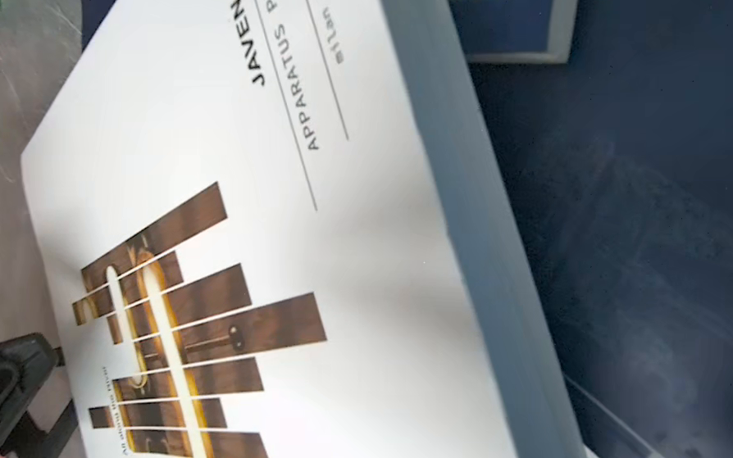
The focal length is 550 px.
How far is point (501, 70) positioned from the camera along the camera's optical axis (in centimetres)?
13.7

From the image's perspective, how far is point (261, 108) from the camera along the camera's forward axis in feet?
0.486

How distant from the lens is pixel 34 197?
0.298 meters

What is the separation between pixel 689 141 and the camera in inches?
4.33

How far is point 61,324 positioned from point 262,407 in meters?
0.184

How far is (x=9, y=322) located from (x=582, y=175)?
47.3cm

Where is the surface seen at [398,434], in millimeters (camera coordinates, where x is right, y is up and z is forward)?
(7, -45, 131)

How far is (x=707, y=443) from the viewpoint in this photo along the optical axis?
0.373 ft

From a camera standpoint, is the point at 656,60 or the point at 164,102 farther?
the point at 164,102

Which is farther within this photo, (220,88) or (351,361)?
(220,88)

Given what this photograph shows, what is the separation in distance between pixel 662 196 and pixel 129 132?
179mm

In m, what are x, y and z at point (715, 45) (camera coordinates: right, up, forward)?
(0.066, 0.033, 0.104)

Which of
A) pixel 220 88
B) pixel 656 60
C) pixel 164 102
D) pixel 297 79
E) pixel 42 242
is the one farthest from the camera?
pixel 42 242

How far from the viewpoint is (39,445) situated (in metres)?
0.308

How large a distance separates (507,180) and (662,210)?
3.6 centimetres

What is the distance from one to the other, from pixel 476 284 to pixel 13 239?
1.442 feet

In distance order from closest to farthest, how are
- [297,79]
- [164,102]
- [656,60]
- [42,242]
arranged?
[656,60] < [297,79] < [164,102] < [42,242]

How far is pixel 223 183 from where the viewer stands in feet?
0.552

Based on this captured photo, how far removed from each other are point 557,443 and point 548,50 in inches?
3.07

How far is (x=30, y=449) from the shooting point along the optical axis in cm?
30.7

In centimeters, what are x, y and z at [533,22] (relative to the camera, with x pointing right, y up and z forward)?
(3.6, 4.2, 11.9)

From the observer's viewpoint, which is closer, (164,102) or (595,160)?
(595,160)

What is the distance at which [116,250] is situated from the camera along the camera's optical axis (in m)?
0.231
